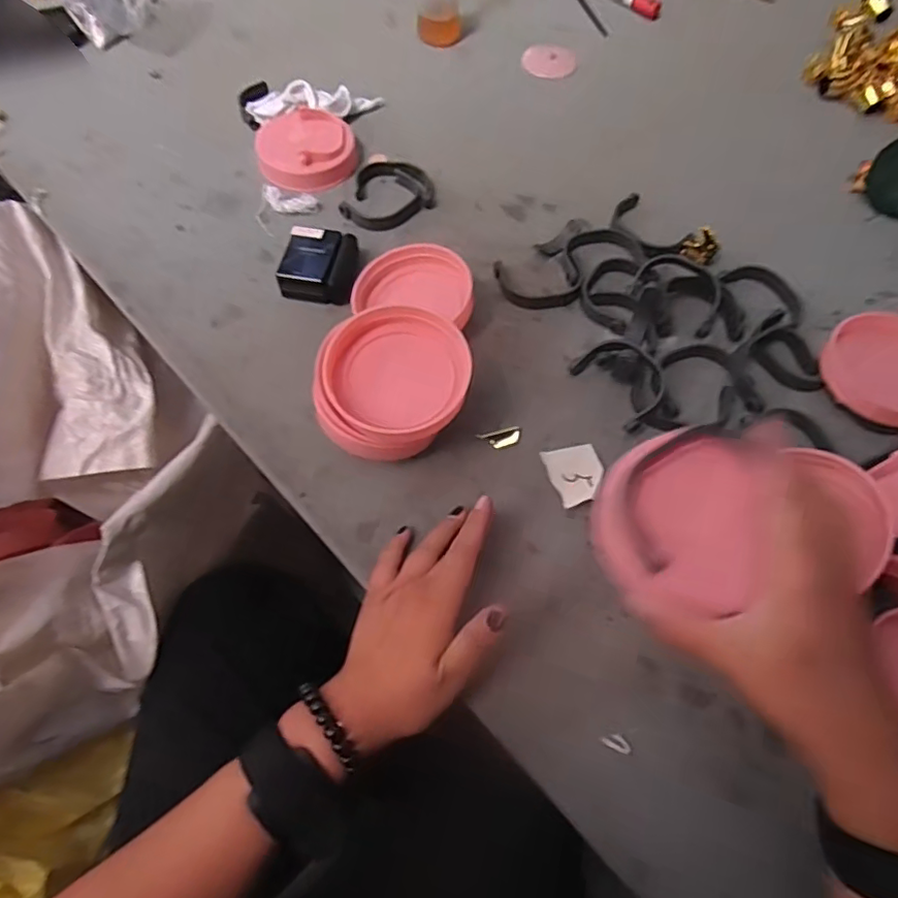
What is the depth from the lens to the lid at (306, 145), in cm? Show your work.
Edge pixels: (254, 149), (359, 150)
True span across the view ≈ 10.2 cm
Span in pixels = √((359 - 254)² + (150 - 149)²) = 105 px
Focal length ≈ 580 px
Depth = focal length × true span / span in pixels = 580 × 10.2 / 105 = 56.3 cm
